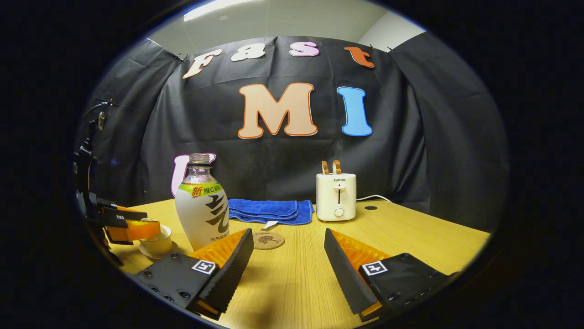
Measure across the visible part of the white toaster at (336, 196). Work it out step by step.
True size ≈ 14.1 cm
Opposite edges: (315, 196), (356, 196)
Apparent size = 356 − 315 = 41 px
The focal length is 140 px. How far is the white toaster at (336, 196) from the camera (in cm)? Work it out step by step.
Depth = focal length × true size ÷ apparent size = 140 × 14.1 ÷ 41 = 48.1 cm
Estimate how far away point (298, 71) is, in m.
0.667
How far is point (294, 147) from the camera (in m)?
0.710
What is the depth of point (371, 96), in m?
0.699
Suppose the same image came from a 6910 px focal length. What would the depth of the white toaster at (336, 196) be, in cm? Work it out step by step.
Depth = focal length × true size ÷ apparent size = 6910 × 14.1 ÷ 41 = 2376.4 cm
